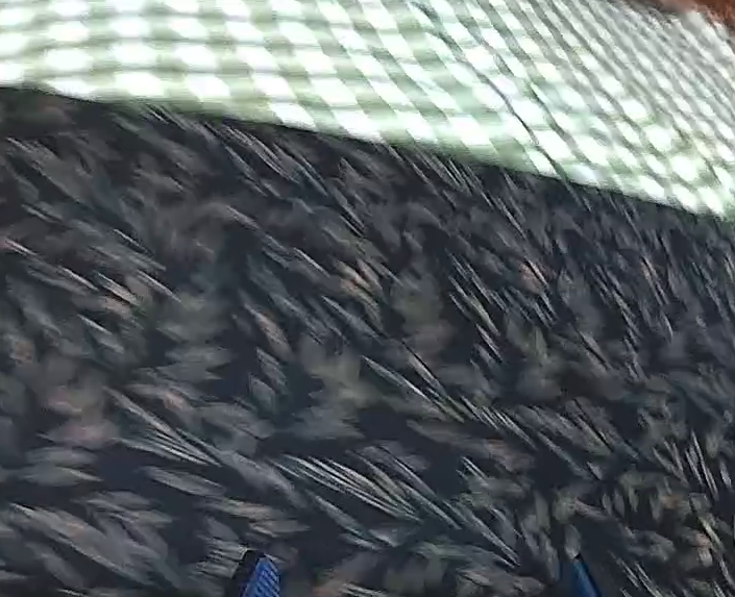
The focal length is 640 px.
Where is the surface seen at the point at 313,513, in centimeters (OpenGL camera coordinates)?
(-1.2, -4.5, -13.0)

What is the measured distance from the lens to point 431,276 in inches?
7.30

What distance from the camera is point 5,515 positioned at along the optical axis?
0.351 ft

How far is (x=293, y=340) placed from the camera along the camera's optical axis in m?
0.157

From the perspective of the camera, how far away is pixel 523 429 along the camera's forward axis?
16.0 centimetres

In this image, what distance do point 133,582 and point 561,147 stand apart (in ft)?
0.912

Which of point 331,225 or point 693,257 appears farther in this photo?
point 693,257

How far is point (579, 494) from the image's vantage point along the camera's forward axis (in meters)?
0.152

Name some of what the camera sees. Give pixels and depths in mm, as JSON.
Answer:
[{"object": "dark leaf-print pants", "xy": [236, 359], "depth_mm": 149}, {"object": "green checked cloth", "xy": [256, 16], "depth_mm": 303}]

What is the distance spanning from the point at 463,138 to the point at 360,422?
0.170 m

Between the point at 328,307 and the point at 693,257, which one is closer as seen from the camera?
the point at 328,307

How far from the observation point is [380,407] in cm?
15.2

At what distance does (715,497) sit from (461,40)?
0.293 m

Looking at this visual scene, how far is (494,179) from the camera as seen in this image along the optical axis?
227 millimetres

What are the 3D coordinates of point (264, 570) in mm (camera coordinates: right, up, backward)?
(-18, -46, -103)

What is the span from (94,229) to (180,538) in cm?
8.8

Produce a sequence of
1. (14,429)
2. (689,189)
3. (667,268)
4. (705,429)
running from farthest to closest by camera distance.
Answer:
1. (689,189)
2. (667,268)
3. (705,429)
4. (14,429)

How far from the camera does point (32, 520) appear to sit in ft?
0.357
